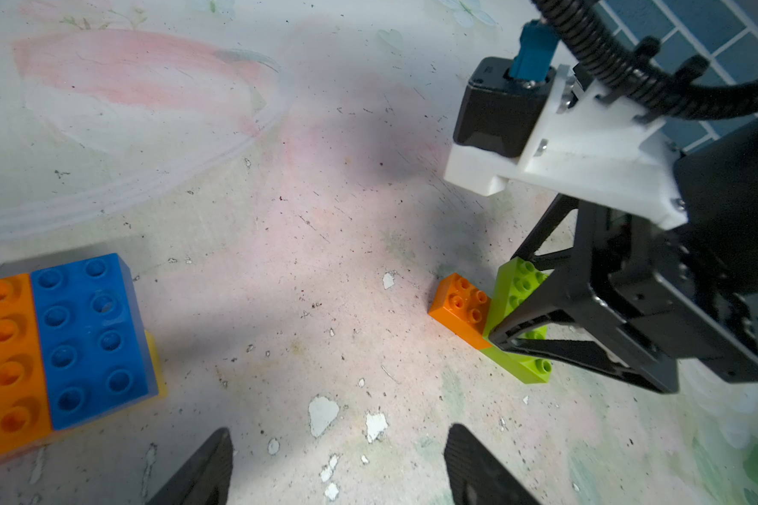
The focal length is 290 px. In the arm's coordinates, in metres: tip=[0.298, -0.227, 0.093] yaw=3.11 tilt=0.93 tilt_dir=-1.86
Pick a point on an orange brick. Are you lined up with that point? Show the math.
Orange brick: at (4, 382)
Where the gripper would land if lowered vertically: (293, 418)
Offset right in the image ≈ -0.117 m
Offset up in the image ≈ 0.013 m
Image right, in the arm's axes = (cos(yaw), sin(yaw)) = (cos(3.11), sin(3.11)) = (-1.000, 0.032)
Image up, in the arm's axes = (-sin(yaw), cos(yaw)) = (-0.032, -1.000)
Move = offset right × image right + offset up × image up = -0.117 × (-1.000, 0.032) + 0.013 × (-0.032, -1.000) = (0.117, -0.017) m
Target = tip + move = (0.298, -0.227) + (0.117, -0.017) = (0.415, -0.244) m
Distance to move = √(0.117² + (-0.017)²) = 0.118 m
Lined up (within 0.02 m)? 0.118 ≥ 0.02, so no
